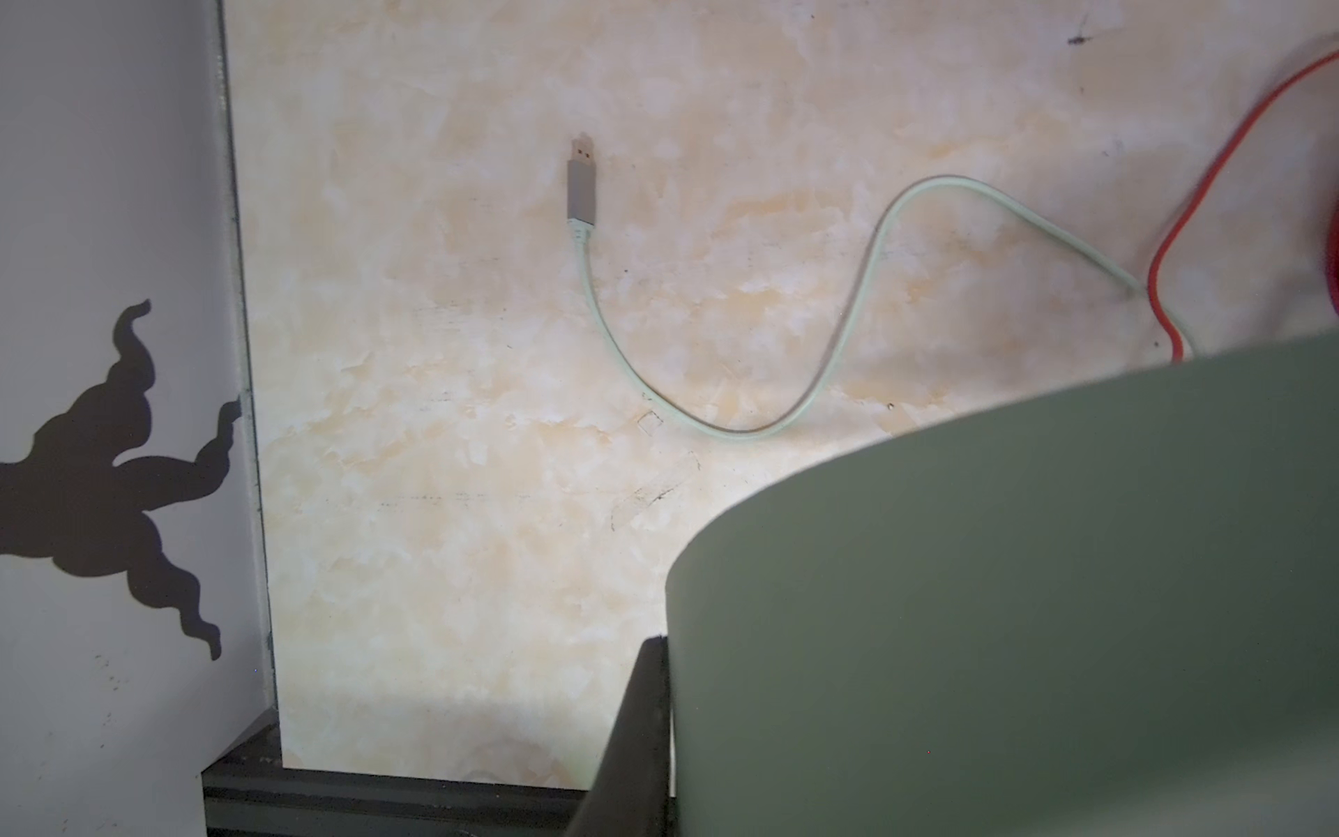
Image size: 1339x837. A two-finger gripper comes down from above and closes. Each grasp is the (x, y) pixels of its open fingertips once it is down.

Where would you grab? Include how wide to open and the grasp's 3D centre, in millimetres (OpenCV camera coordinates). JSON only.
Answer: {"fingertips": [[557, 194], [610, 195]], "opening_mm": 34, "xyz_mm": [-58, -117, 290]}

